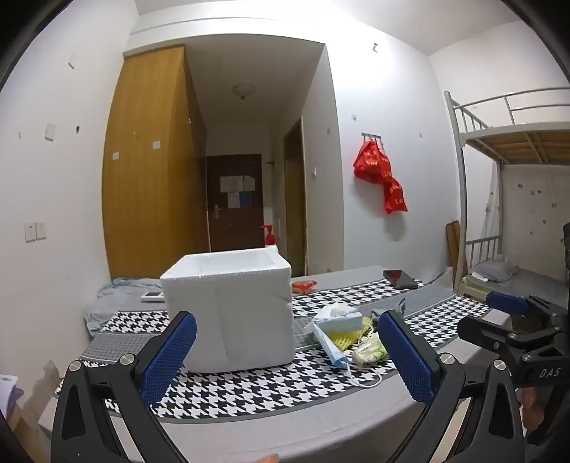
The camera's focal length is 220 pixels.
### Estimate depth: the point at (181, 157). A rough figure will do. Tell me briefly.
The point at (181, 157) is at a depth of 172 cm.

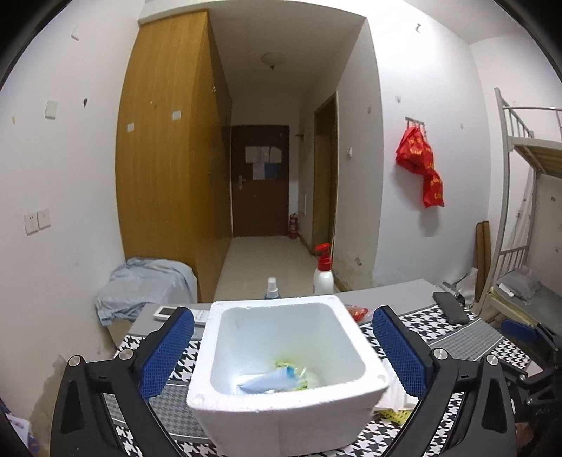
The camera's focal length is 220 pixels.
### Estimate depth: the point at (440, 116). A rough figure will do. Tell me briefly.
The point at (440, 116) is at a depth of 119 cm.

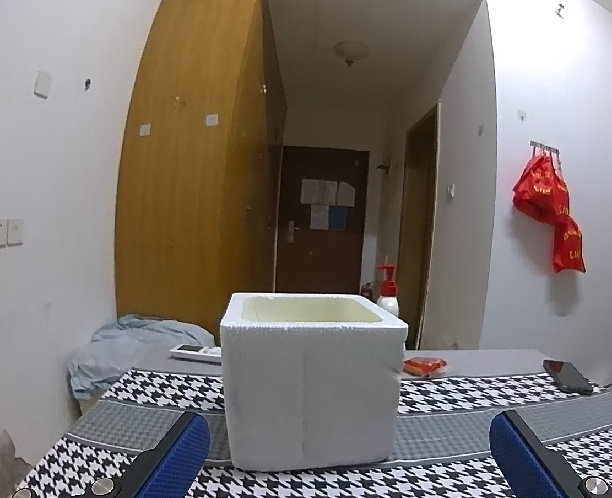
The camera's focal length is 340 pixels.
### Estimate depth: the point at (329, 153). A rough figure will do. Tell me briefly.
The point at (329, 153) is at a depth of 406 cm.

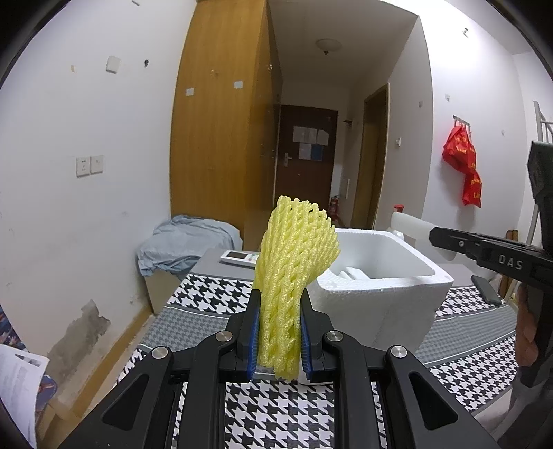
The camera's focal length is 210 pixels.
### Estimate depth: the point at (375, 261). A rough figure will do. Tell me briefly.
The point at (375, 261) is at a depth of 33 cm.

